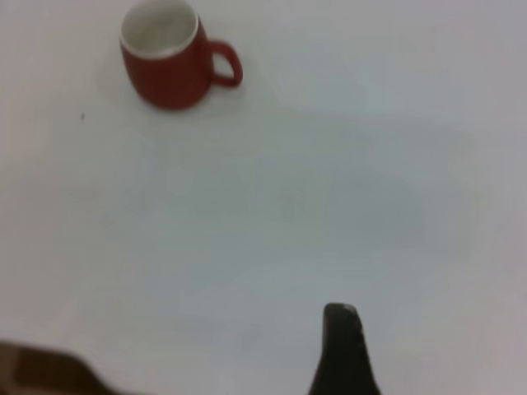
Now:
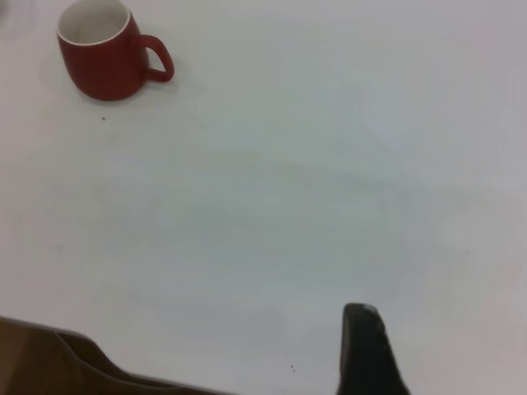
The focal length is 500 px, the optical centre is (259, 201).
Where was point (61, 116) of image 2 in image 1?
[37, 120]
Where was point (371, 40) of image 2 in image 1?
[361, 22]
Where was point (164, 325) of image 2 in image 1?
[155, 341]
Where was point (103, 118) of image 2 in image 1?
[81, 121]
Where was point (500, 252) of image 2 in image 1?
[495, 250]
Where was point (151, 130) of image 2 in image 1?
[133, 132]
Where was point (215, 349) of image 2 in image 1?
[208, 364]
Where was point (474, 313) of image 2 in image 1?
[469, 317]
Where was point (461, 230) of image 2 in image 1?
[456, 228]
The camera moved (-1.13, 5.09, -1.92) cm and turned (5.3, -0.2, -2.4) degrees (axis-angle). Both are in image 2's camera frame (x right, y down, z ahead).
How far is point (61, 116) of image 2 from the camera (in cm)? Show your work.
Same point in image 1: (37, 120)
Lens distortion: small
Without the rotation = (37, 120) rotated by (-5.3, 0.2, 2.4) degrees = (44, 158)
Parallax in y = 158 - 116 = 42 px
Pixels from centre = 158 - 201 = -43 px
Depth = (focal length · move down - pixels from centre · move ahead) / parallax = (500 · 5.09 - (-43) · (-1.92)) / 42 = (2545 - 82.56) / 42 = 2462.44 / 42 = 58.6 cm
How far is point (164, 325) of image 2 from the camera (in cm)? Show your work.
Same point in image 1: (155, 341)
Lens distortion: small
Without the rotation = (155, 341) rotated by (-5.3, 0.2, 2.4) degrees = (147, 388)
Parallax in y = 388 - 325 = 63 px
Pixels from centre = 388 - 201 = 187 px
Depth = (focal length · move down - pixels from centre · move ahead) / parallax = (500 · 5.09 - 187 · (-1.92)) / 63 = (2545 - (-359.04)) / 63 = 2904.04 / 63 = 46.1 cm
